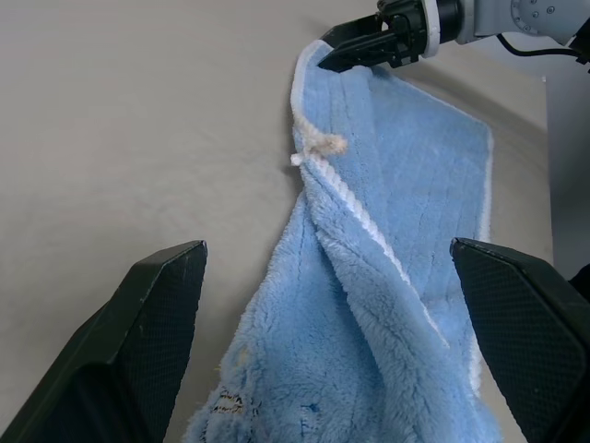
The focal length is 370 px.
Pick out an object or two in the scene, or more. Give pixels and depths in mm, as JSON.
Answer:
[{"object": "cloth", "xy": [368, 351], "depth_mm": 142}]

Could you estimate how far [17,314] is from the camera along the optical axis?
11.8cm

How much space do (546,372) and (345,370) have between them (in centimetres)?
8.2

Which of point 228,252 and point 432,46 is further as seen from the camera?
point 432,46

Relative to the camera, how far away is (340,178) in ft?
0.61

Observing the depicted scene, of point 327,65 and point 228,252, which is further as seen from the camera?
point 327,65

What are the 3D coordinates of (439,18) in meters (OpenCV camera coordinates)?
(0.118, -0.168, 0.295)

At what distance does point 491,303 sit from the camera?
8.2cm

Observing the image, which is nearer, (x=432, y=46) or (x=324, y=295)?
(x=324, y=295)

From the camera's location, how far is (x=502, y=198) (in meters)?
0.28

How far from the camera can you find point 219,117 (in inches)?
9.12

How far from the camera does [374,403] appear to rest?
0.13m

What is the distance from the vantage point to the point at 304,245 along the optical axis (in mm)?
169

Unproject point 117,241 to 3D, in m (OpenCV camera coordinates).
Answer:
(-0.072, 0.007, 0.148)

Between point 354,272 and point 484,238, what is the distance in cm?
12.3

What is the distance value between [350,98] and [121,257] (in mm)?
191

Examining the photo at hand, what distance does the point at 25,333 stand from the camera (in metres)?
0.12

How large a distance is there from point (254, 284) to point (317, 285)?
28mm
